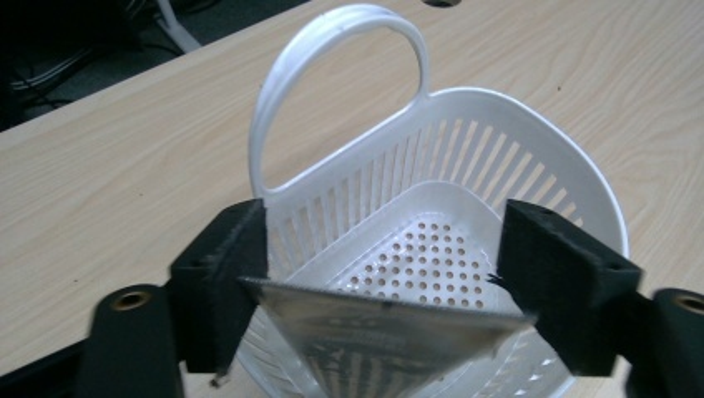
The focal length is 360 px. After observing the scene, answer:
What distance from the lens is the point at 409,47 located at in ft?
1.18

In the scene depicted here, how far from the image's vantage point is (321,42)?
10.7cm

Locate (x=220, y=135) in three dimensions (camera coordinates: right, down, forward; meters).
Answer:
(-0.108, -0.052, 0.293)

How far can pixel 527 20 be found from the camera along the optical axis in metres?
0.39

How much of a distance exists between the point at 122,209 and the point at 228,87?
140 millimetres

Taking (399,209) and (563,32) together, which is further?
(563,32)

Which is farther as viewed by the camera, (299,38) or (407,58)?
(407,58)

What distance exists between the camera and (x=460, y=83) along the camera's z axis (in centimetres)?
33.0

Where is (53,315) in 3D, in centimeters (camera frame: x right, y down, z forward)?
(-17.9, 7.0, 21.5)

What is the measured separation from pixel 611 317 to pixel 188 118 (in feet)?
1.03

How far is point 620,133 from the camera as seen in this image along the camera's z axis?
29.9 centimetres

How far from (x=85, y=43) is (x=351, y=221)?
1.43m

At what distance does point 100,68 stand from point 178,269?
5.401ft

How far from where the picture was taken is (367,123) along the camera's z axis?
0.30 metres

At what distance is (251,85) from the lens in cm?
32.6

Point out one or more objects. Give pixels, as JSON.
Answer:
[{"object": "silvery packet", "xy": [386, 327]}]

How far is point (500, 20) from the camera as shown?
38.5 centimetres

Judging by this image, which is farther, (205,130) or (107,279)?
(205,130)
